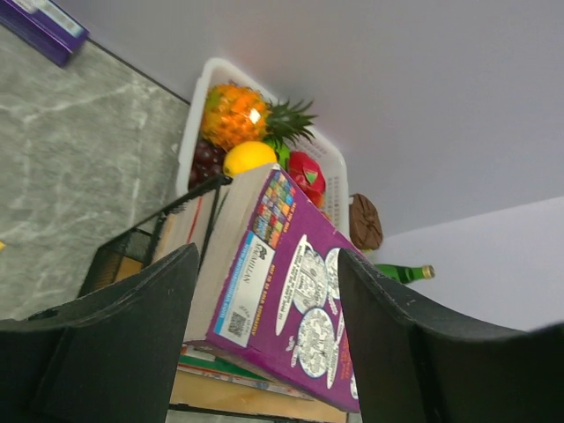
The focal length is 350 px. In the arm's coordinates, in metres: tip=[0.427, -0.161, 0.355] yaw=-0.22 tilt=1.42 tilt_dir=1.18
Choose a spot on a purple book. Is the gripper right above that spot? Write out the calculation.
Purple book: at (267, 313)
Spot straight below the gripper: (37, 326)
Gap right in the image ≈ 0.065 m
Gap up in the image ≈ -0.008 m, ignoring height (the point only appears above the landing spot because of the viewpoint)
Image right, in the arm's axes = (cos(yaw), sin(yaw)) = (cos(-0.22), sin(-0.22)) = (0.976, -0.218)
Image up, in the arm's axes = (-sin(yaw), cos(yaw)) = (0.218, 0.976)
Move = gap right × image right + gap up × image up = 0.065 × (0.976, -0.218) + (-0.008) × (0.218, 0.976) = (0.062, -0.022) m
New position = tip + move = (0.427, -0.161) + (0.062, -0.022) = (0.489, -0.183) m
Length of the move = √(0.062² + (-0.022)²) = 0.066 m
Lined up (within 0.02 m)? 0.066 ≥ 0.02, so no
